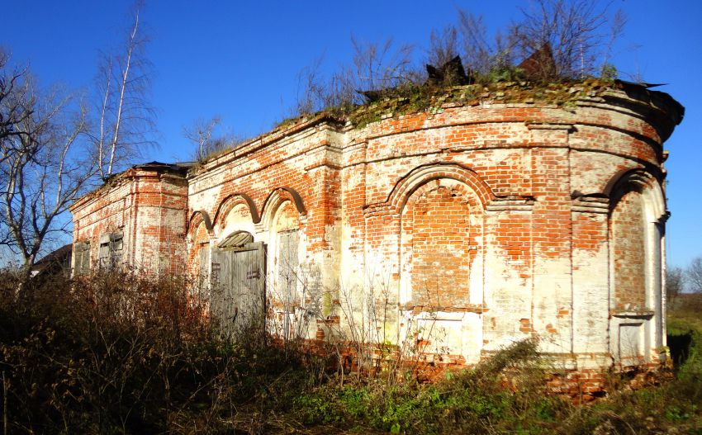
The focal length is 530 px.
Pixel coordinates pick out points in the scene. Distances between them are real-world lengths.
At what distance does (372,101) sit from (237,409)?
5188mm

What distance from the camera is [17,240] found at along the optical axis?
61.8 feet

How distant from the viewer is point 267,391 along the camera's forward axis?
265 inches

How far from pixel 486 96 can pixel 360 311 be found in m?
3.78

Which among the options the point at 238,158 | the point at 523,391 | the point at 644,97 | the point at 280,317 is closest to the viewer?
the point at 523,391

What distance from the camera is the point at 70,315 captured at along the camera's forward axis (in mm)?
6309

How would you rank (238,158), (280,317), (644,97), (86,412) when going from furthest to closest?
(238,158) > (280,317) > (644,97) > (86,412)

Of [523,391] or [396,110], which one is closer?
[523,391]

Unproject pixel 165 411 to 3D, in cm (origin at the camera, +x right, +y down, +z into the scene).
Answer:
(-202, 212, 579)

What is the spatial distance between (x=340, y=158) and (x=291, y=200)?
1291 mm

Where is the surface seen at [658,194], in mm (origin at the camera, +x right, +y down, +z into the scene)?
(4832, -363, 8328)

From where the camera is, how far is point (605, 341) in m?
7.36

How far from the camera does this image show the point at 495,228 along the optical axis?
7512mm

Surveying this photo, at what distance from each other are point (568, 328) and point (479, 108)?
10.9 feet

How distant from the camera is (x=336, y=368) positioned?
8242mm

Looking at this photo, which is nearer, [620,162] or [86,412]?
[86,412]

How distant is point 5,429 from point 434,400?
4.53 meters

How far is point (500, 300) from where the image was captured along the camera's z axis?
7.37 metres

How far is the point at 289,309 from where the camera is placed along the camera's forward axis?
362 inches

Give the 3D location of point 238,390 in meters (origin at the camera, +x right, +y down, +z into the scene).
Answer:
(-1.38, 2.12, 6.48)

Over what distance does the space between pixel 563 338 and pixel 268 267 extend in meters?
5.33

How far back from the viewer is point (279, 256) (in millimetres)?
9906
